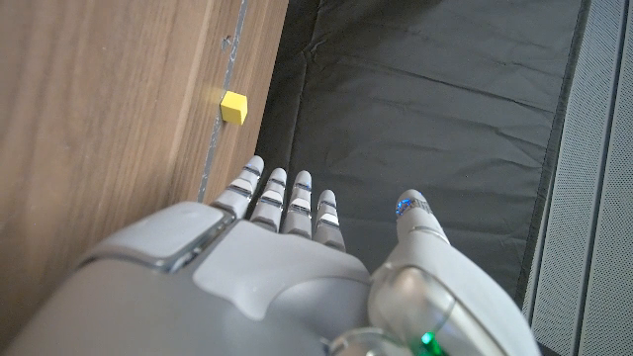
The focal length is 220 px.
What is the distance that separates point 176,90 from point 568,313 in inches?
67.48

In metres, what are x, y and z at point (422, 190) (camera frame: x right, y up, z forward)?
(0.279, -0.011, 0.598)

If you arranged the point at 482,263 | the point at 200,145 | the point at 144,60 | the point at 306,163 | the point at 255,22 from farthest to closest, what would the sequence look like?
the point at 482,263 > the point at 306,163 > the point at 255,22 > the point at 200,145 > the point at 144,60

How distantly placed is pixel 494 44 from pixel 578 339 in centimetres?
130.5

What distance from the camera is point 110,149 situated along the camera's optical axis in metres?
0.13

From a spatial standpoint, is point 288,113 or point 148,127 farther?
point 288,113

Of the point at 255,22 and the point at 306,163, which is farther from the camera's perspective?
the point at 306,163

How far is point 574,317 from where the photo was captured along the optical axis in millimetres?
1042

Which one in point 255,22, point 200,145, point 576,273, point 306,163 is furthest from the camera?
point 576,273

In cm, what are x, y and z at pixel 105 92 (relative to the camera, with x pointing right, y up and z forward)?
(-11.8, 4.7, 12.0)

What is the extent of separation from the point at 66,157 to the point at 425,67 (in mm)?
703

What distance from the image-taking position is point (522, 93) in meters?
0.64

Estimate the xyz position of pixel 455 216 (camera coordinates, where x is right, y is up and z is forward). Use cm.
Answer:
(37.8, -7.8, 61.5)

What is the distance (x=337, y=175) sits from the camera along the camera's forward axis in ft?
1.86

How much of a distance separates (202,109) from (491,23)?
80.3 centimetres

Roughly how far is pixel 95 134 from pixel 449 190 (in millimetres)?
688

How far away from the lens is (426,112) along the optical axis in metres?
0.60

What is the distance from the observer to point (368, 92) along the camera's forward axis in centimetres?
58.2

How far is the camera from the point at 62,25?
3.72 inches

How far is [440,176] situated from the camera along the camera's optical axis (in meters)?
0.60

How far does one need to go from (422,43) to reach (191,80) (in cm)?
62.8

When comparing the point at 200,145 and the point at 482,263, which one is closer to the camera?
the point at 200,145

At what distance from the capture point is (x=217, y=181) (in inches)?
12.56
